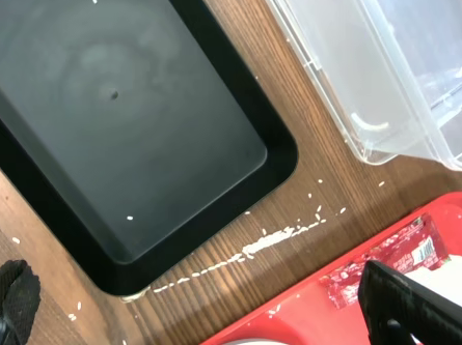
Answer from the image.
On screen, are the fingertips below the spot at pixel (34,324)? No.
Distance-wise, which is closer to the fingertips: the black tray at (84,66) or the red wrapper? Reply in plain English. It's the black tray that's closer.
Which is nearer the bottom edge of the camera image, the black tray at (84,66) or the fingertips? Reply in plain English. The fingertips are nearer the bottom of the camera image than the black tray at (84,66).
